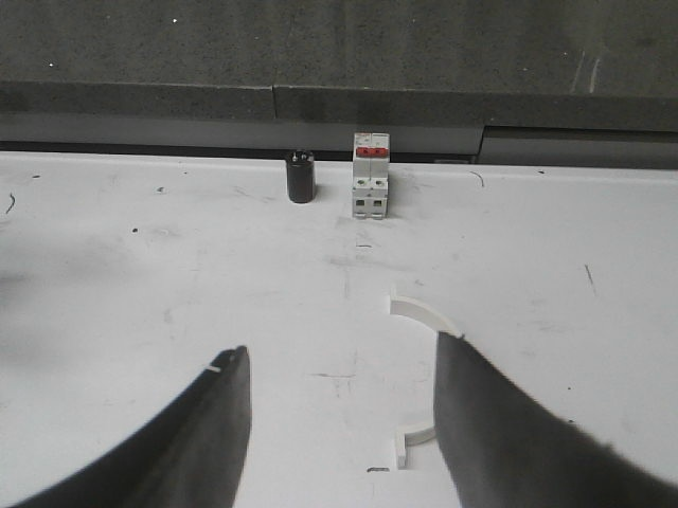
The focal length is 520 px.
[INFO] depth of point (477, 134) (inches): 22.6
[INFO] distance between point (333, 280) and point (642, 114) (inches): 13.8
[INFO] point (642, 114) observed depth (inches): 20.5
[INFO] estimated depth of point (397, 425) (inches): 15.1
